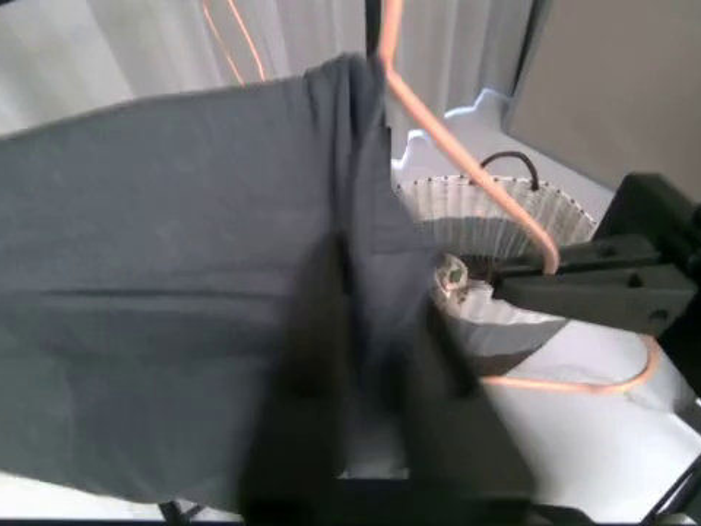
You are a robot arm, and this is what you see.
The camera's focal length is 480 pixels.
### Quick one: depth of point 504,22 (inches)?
~67.1 inches

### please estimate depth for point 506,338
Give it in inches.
~42.5 inches

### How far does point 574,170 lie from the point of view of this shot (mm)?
~1732 millimetres

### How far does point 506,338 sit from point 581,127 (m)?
~0.934 metres

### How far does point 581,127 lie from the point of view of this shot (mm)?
~1635 millimetres

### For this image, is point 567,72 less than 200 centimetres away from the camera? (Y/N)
Y

